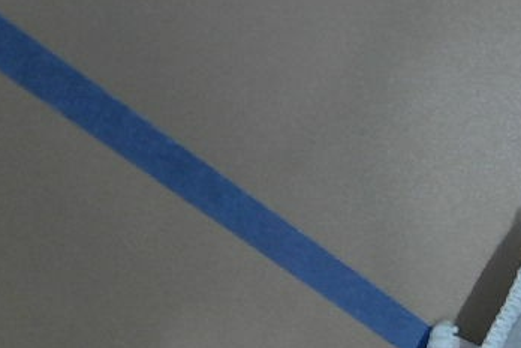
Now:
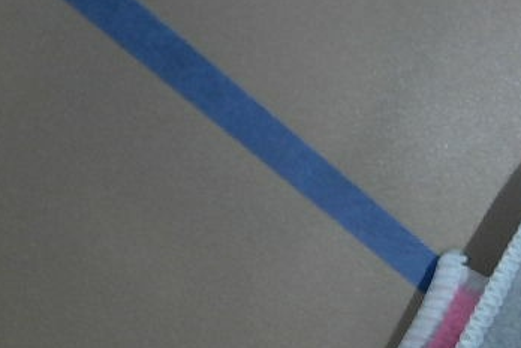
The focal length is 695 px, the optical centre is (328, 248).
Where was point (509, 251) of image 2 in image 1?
[497, 323]
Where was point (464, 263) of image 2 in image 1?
[456, 333]
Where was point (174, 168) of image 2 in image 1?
[179, 267]
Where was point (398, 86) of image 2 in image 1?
[388, 170]
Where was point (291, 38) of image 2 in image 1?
[284, 135]
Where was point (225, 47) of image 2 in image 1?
[222, 149]
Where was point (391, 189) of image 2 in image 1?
[384, 268]
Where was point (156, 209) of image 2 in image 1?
[164, 305]
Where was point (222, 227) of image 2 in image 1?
[225, 317]
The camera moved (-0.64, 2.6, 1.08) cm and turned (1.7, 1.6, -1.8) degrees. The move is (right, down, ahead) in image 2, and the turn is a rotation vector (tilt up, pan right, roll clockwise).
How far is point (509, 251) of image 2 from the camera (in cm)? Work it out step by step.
Same point in image 1: (497, 323)
Lens distortion: small
Corrected for the turn = (497, 323) rotated by (-1.7, -1.6, 1.8) degrees = (474, 348)
Shift in y = 348 - 251 = 97 px
Pixels from centre = 348 - 248 = 100 px
Depth = (focal length * move down - pixels from centre * move ahead) / shift = (695 * 2.6 - 100 * 1.08) / 97 = (1807 - 108) / 97 = 1699 / 97 = 17.5 cm
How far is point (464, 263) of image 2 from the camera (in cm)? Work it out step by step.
Same point in image 1: (456, 333)
Lens distortion: small
Corrected for the turn = (456, 333) rotated by (-1.7, -1.6, 1.8) degrees = (433, 357)
Shift in y = 357 - 263 = 94 px
Pixels from centre = 357 - 248 = 109 px
Depth = (focal length * move down - pixels from centre * move ahead) / shift = (695 * 2.6 - 109 * 1.08) / 94 = (1807 - 117.72) / 94 = 1689.28 / 94 = 18.0 cm
